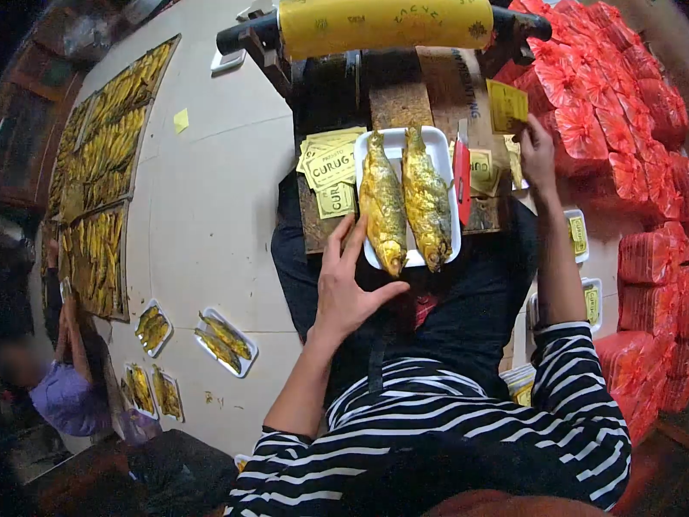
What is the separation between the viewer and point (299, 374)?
31.8 cm

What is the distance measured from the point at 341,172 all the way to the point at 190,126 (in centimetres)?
68.7

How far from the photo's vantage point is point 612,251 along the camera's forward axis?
52.2cm

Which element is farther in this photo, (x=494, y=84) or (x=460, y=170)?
(x=460, y=170)

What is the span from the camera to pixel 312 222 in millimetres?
413

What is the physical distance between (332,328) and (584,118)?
71.9cm

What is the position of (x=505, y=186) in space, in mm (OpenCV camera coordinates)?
(282, -129, 396)

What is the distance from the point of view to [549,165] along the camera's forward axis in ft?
0.873

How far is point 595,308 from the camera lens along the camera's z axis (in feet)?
1.482

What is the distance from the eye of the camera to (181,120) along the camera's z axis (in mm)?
682

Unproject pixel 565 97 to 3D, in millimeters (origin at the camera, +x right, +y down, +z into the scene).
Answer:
(527, -402, 382)

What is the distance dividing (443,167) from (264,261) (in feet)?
1.605

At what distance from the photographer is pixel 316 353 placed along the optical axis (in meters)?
0.313

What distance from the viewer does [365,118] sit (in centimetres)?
39.4

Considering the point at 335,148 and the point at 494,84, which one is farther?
the point at 335,148

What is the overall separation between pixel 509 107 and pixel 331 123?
0.920ft

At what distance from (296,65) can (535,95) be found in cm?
56.7

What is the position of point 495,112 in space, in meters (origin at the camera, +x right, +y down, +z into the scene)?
(0.211, -0.212, 0.291)

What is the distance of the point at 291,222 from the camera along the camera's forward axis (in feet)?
1.566

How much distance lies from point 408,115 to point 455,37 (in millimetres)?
161
